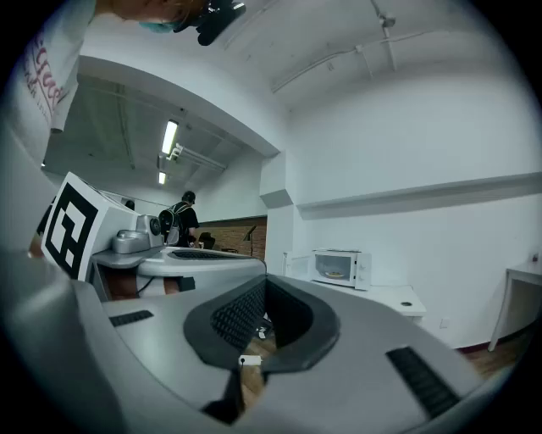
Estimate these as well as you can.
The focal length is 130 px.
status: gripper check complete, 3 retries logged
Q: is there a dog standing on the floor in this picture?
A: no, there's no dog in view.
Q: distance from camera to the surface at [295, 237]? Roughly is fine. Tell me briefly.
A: About 1.4 m from the camera.
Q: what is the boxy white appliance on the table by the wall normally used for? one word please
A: heating
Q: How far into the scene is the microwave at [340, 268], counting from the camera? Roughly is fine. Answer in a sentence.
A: That's 1.0 m.
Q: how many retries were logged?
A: 3 retries
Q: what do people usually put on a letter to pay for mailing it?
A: a postage stamp
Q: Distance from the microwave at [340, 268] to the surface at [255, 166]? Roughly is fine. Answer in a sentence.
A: My estimate is 2.1 m.
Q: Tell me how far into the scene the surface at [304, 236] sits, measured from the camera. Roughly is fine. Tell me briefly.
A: Roughly 1.4 m from the viewpoint.
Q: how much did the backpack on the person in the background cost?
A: i can't tell its price from the photo.
